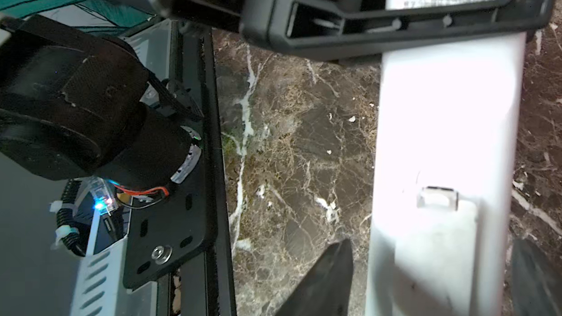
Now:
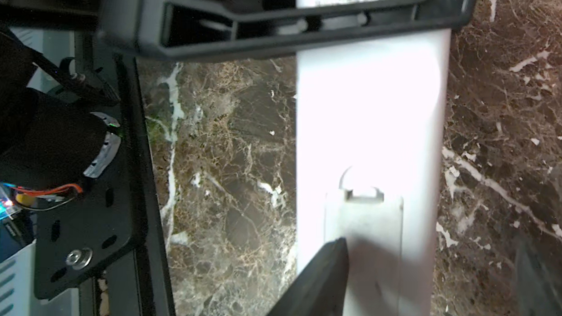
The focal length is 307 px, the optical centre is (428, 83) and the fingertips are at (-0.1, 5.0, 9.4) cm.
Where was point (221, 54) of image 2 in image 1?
[329, 47]
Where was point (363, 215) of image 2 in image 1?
[436, 224]
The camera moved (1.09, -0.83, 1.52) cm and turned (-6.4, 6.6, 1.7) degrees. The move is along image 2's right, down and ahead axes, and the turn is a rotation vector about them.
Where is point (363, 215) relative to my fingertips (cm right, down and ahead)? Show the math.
Same point in image 1: (436, 224)
Lens distortion: small
Without the rotation = (436, 224) rotated by (6.4, -6.6, -1.7) degrees = (404, 185)
Disparity in x = 404 − 363 = 41 px
Pixels from centre = 404 − 428 = -24 px
Depth = (focal length × move right − pixels from centre × move ahead) ÷ disparity = (307 × 1.09 − (-24) × 1.52) ÷ 41 = (334.63 − (-36.48)) ÷ 41 = 371.11 ÷ 41 = 9.1 cm
Right of the camera ≈ -1.9 cm
Down from the camera ≈ 3.7 cm
Offset = (right, down, depth) − fingertips = (-1.9, 3.7, 9.1) − (-0.1, 5.0, 9.4) = (-1.8, -1.3, -0.3) cm
Between the fingers? maybe
